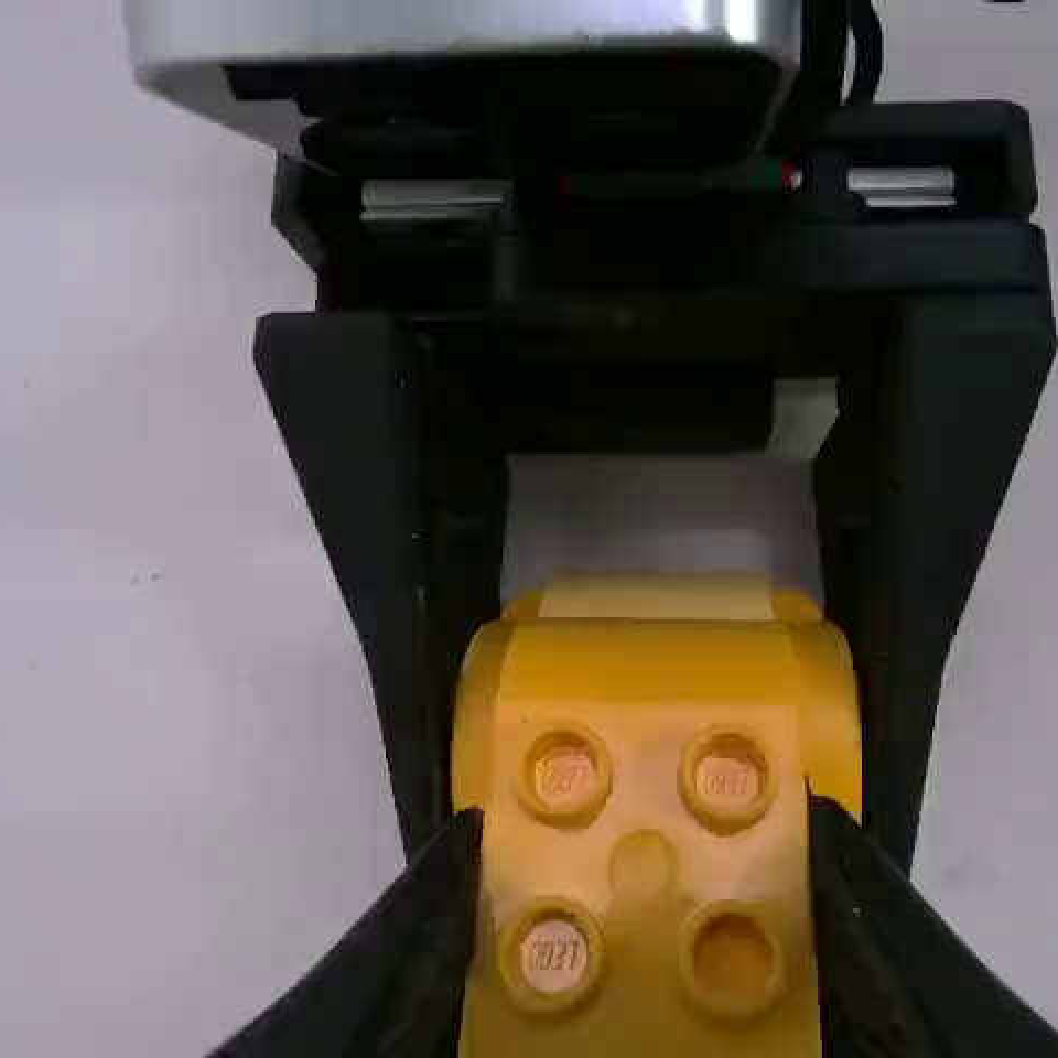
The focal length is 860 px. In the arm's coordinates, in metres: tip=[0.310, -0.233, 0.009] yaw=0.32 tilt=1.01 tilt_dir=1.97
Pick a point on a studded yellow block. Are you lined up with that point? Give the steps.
Studded yellow block: pixel (646, 849)
Where the gripper would land if it went straight down: (647, 849)
Gap right in the picture ~ 0.001 m
Gap up in the picture ~ -0.003 m
Picture right, in the arm's axes = (cos(yaw), sin(yaw)) = (cos(0.32), sin(0.32)) = (0.949, 0.315)
Picture up, in the arm's axes = (-sin(yaw), cos(yaw)) = (-0.315, 0.949)
Move = gap right * picture right + gap up * picture up = 0.001 * (0.949, 0.315) + (-0.003) * (-0.315, 0.949) = (0.002, -0.003) m
Target = tip + move = (0.310, -0.233) + (0.002, -0.003) = (0.312, -0.236) m
Length of the move = sqrt(0.002**2 + (-0.003)**2) = 0.004 m
Lined up (within 0.02 m)? 0.004 < 0.02, so yes
